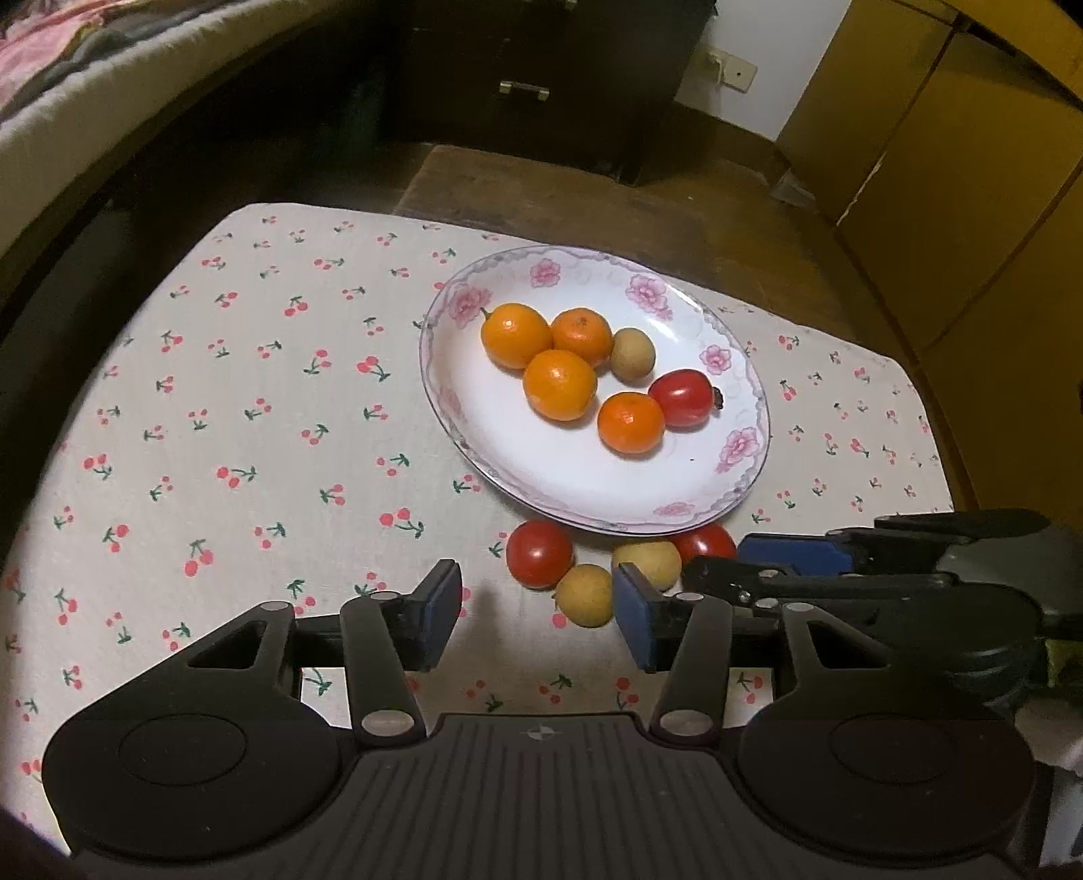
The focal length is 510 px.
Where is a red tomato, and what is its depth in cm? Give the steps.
Position in the image: (539, 551)
Edge pixels: (514, 577), (562, 529)
Apparent span = √((562 - 514)² + (577 - 529)²) = 68 px
Physical span ≈ 2.7 cm
Depth = focal length · physical span / apparent span = 510 · 2.7 / 68 = 20.2 cm
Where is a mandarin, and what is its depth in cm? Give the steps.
Position in the image: (558, 380)
Edge pixels: (525, 368), (591, 401)
Apparent span = √((591 - 525)² + (401 - 368)²) = 74 px
Physical span ≈ 3.5 cm
Depth = focal length · physical span / apparent span = 510 · 3.5 / 74 = 24.1 cm
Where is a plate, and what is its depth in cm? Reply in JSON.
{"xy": [558, 468], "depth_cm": 24.0}
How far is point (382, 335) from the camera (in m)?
0.265
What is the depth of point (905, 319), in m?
0.739
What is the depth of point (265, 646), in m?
0.075
